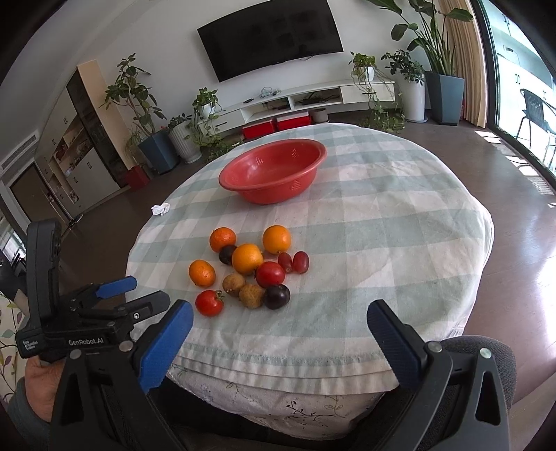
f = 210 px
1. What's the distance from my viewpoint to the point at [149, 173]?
about 249.0cm
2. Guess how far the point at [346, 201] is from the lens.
about 31.0cm
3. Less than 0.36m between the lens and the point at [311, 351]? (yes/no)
yes
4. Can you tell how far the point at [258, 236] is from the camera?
about 31.6cm
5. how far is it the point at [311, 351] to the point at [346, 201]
about 22.2cm
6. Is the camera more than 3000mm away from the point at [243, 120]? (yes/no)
no
